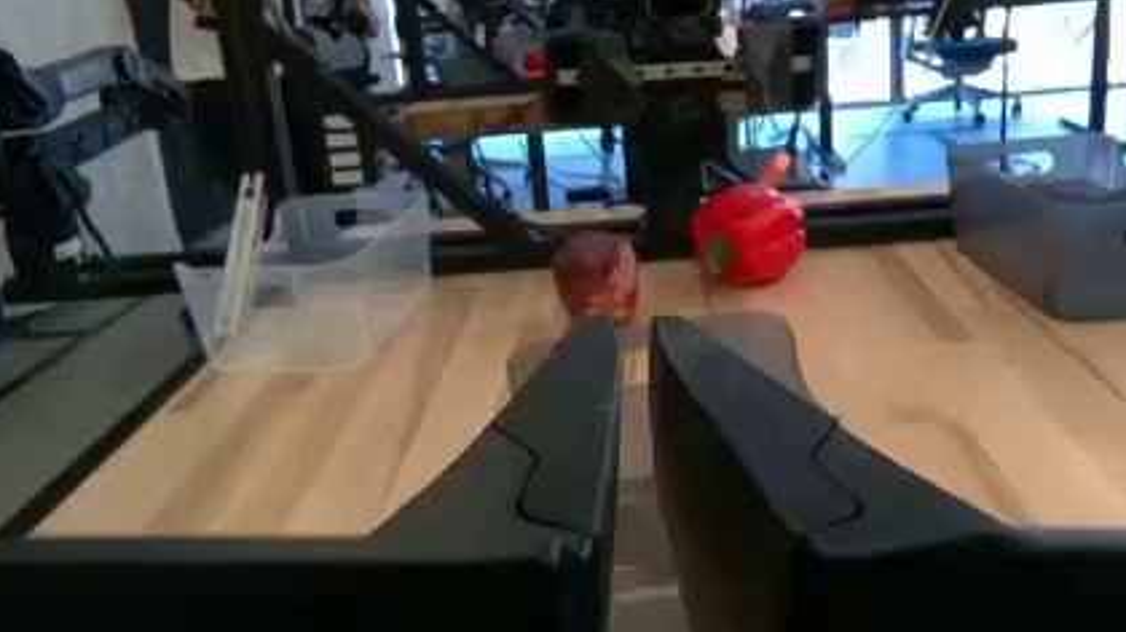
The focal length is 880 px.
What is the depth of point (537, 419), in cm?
7.7
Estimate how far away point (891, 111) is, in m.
4.170
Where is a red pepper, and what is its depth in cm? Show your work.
Location: (746, 223)
Edges: (697, 260), (800, 208)
Span in pixels = sqrt((800 - 697)**2 + (260 - 208)**2) = 115 px
Physical span ~ 9.1 cm
Distance = focal length * physical span / span in pixels = 880 * 9.1 / 115 = 69.6 cm
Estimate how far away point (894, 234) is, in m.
0.769
